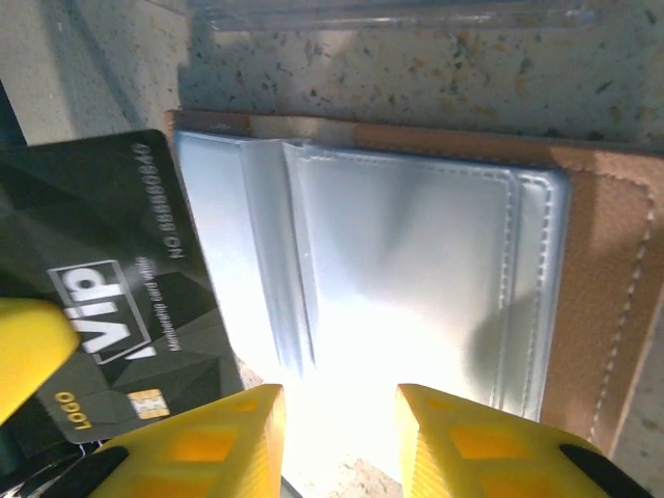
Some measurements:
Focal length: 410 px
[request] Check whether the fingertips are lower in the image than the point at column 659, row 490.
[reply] No.
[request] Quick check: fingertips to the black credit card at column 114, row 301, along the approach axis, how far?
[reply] 0.017 meters.
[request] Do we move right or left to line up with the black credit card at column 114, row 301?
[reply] Left.
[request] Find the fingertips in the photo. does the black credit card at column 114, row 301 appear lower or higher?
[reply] Higher.
